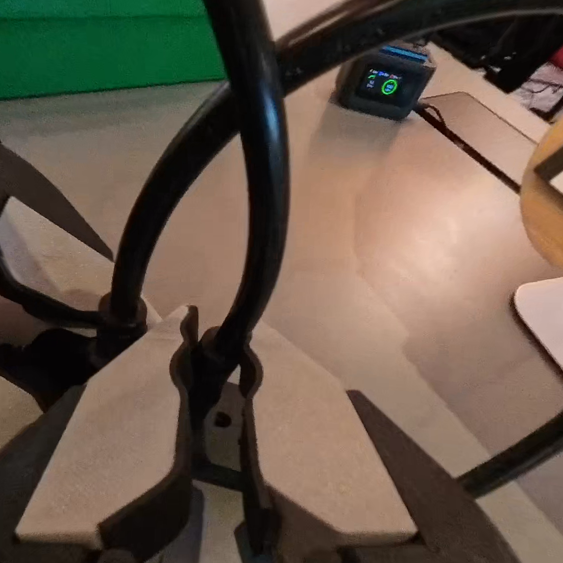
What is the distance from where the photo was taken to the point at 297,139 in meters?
0.374

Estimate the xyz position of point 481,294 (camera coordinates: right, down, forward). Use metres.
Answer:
(0.138, 0.014, 0.310)

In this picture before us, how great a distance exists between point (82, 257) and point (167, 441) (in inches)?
3.42

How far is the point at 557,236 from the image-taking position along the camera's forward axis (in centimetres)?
22.2

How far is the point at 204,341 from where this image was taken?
117 millimetres

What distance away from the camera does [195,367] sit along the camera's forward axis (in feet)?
0.391

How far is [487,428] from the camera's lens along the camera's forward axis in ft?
0.765

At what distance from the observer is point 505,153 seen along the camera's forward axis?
47.2cm

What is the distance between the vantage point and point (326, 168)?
14.10 inches

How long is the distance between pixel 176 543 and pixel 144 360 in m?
0.096

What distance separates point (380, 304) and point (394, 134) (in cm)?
22.4

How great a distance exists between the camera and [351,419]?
3.39 inches

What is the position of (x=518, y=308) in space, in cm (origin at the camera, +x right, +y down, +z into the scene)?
(16.1, 2.4, 30.6)

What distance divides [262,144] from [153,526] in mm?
69

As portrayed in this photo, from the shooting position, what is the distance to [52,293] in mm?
122

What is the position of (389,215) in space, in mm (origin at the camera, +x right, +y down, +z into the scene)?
(80, -46, 340)
